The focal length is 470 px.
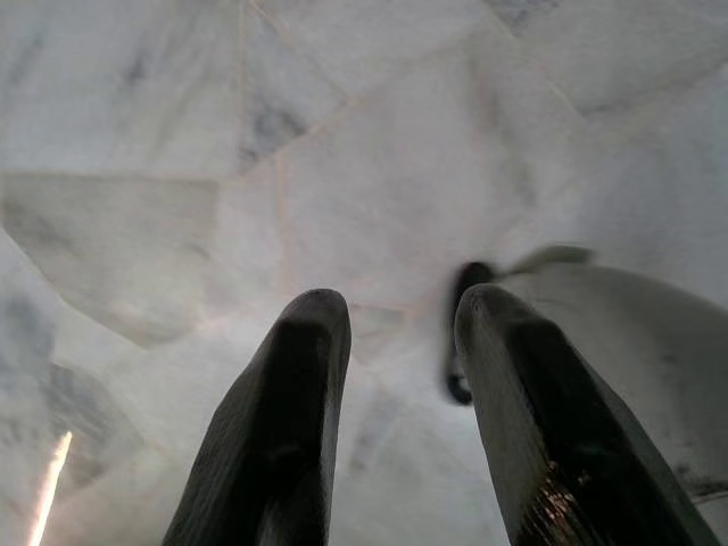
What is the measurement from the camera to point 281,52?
2.221 ft

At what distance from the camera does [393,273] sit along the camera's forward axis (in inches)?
26.76

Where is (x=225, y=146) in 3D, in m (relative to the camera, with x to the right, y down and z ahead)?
(-0.212, -0.189, 0.693)

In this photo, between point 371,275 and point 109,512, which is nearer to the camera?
point 371,275

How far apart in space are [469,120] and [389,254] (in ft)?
0.73

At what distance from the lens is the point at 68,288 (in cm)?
74.8

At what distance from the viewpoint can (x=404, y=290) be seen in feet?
2.23

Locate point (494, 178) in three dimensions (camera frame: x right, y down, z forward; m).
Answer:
(0.181, -0.134, 0.660)

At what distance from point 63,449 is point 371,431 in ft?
1.75

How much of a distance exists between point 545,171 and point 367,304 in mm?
317

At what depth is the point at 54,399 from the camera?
77.0 centimetres

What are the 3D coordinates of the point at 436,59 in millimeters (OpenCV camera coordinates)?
(99, -303, 658)

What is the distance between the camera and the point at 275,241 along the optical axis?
69.4 centimetres

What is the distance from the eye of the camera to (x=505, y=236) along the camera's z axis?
663 millimetres

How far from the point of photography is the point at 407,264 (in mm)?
677

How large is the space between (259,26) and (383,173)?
28.5 cm

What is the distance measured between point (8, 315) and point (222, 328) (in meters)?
0.38

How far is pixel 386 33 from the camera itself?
66.2cm

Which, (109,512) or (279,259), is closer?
(279,259)

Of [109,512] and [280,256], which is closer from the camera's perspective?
[280,256]

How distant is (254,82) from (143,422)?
1.862 ft
